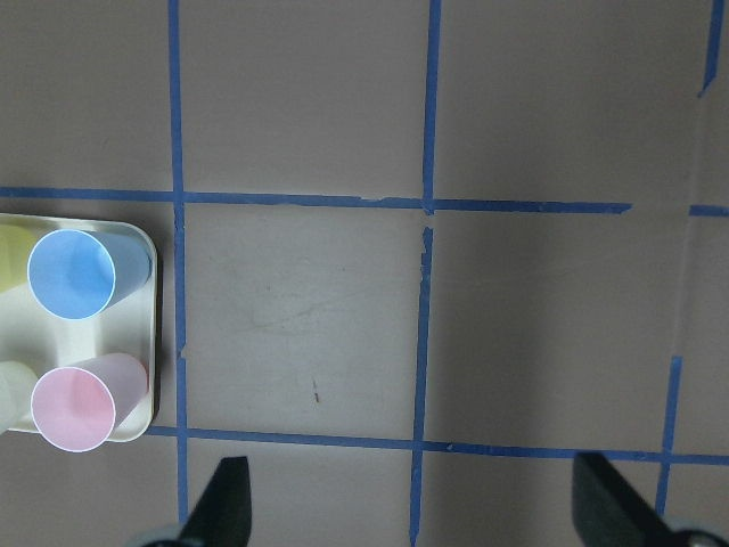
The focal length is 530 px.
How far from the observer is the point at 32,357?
0.544 m

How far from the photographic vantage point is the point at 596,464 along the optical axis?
13.5cm

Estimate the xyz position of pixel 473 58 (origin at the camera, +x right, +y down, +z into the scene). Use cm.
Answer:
(9.5, -19.5, 47.5)

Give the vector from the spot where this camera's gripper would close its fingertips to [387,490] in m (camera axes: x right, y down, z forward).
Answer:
(0.008, 0.162, 0.380)

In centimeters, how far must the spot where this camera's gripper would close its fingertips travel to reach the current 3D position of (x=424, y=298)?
35.3

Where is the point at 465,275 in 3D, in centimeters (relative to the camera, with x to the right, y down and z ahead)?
(9.3, 0.0, 50.3)

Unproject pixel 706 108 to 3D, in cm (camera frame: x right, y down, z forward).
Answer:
(30.1, -14.8, 46.8)

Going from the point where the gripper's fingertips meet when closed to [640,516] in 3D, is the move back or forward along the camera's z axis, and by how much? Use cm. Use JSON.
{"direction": "back", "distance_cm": 4.9}

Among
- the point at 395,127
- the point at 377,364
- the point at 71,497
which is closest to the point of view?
the point at 395,127

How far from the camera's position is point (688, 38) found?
460mm

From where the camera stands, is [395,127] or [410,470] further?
[410,470]

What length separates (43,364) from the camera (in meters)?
0.544

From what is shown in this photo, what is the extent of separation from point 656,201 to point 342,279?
11.77 inches

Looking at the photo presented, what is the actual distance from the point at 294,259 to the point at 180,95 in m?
0.187

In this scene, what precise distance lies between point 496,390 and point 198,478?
12.61 inches

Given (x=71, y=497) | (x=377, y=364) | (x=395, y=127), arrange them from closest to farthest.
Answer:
(x=395, y=127)
(x=377, y=364)
(x=71, y=497)

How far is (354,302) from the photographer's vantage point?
0.515 m

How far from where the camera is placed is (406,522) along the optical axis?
0.543 metres

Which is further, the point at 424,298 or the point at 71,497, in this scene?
the point at 71,497

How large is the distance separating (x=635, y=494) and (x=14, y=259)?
530 mm

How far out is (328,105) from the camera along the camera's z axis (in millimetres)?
489

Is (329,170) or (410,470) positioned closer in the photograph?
(329,170)

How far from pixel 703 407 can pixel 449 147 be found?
34.8 cm

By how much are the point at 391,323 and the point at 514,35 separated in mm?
285

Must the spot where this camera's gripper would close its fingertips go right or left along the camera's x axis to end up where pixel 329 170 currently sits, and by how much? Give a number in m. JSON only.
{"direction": "left", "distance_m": 0.048}

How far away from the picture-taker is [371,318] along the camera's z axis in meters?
0.516

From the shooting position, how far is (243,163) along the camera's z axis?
50.2 centimetres
